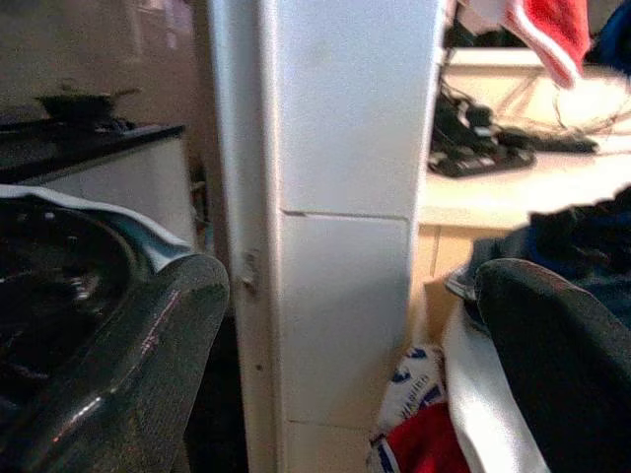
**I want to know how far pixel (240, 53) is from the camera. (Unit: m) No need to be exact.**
0.31 m, roughly.

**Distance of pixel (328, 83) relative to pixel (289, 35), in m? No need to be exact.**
That's roughly 0.05 m.

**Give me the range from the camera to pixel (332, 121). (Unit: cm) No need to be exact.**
The depth is 34 cm.

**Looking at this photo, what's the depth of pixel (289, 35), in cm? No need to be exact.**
Estimated at 31 cm.

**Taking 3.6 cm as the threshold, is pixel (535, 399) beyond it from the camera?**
yes

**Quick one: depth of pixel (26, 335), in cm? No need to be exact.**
That's 25 cm.

